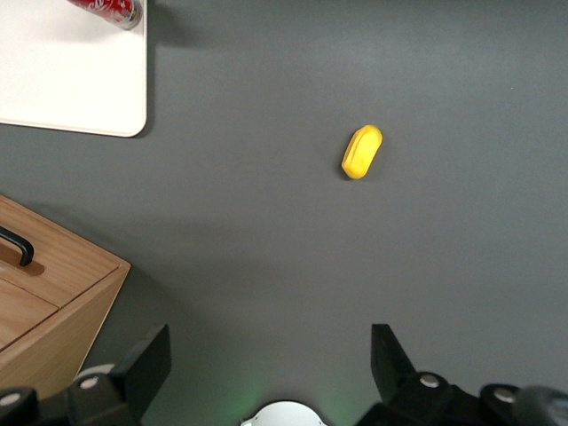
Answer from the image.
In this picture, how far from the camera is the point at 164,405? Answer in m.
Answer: That's 0.676 meters.
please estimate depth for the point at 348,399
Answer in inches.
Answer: Somewhere near 26.2 inches.
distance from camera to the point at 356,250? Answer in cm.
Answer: Depth: 58.7 centimeters.
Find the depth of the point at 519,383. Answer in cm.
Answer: The depth is 64.9 centimeters.
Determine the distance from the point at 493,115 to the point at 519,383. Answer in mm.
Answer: 509 millimeters
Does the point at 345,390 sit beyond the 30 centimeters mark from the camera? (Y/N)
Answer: Y
